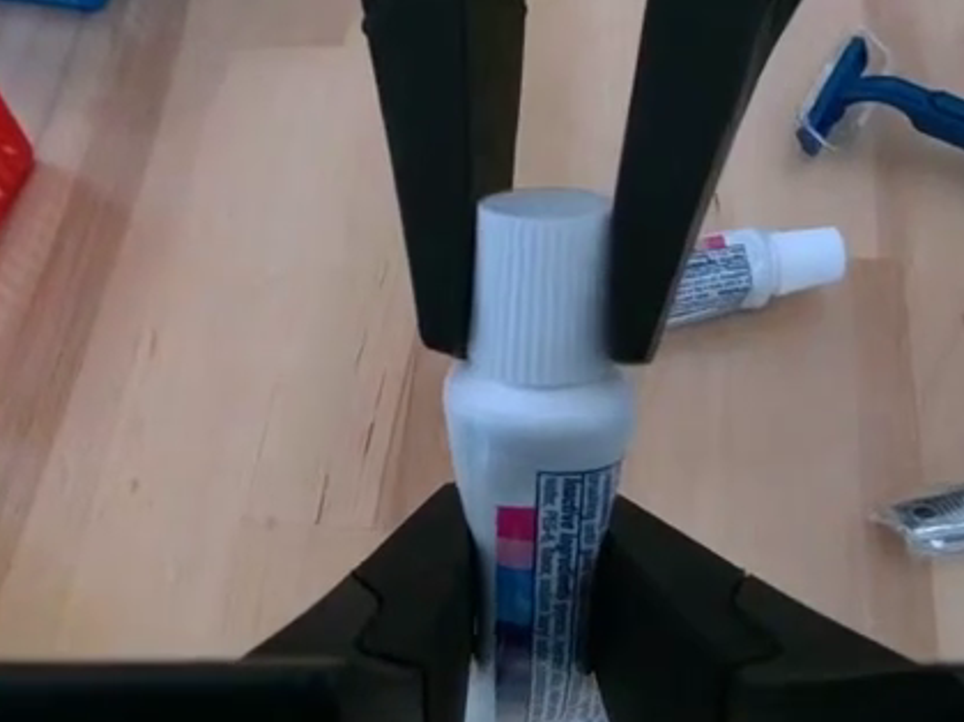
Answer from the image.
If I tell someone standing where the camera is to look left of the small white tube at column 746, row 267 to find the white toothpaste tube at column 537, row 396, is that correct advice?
Yes

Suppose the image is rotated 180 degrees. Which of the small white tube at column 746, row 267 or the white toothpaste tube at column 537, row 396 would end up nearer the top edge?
The white toothpaste tube

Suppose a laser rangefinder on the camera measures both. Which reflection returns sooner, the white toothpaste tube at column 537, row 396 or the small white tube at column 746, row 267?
The white toothpaste tube

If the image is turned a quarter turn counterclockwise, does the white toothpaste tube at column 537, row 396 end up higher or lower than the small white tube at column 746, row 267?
Lower

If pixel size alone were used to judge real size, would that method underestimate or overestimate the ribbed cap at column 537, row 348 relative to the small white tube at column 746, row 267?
Overestimate

